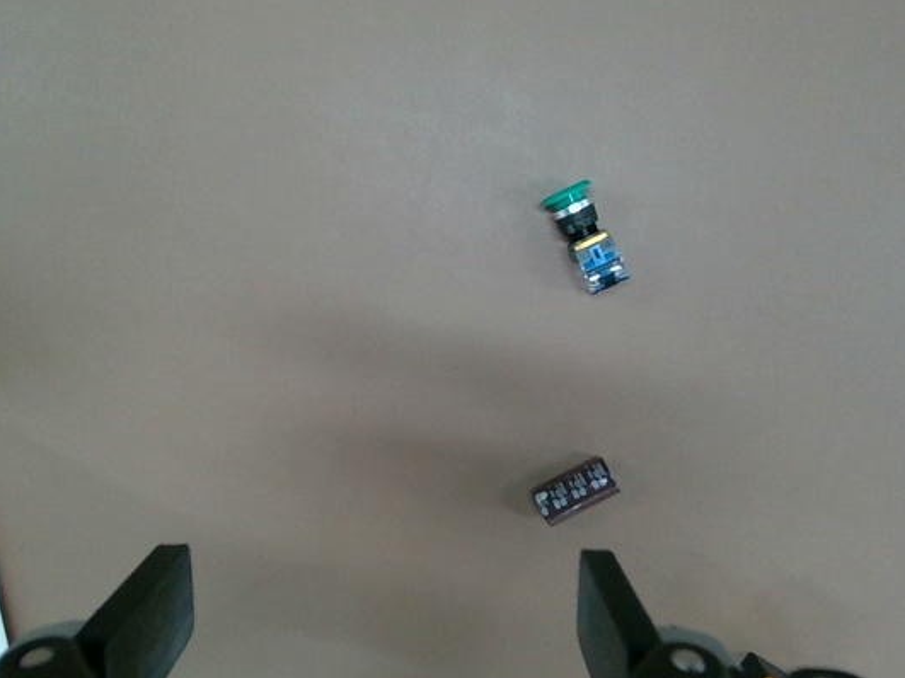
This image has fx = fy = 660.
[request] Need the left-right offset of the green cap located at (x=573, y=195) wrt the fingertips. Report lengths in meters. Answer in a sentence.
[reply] For the fingers to line up with the green cap located at (x=573, y=195), the hand should shift 0.113 meters to the right.
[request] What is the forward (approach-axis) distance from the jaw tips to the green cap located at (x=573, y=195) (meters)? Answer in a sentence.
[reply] In the pointing direction, the distance still to close between the jaws and the green cap located at (x=573, y=195) is 0.323 meters.
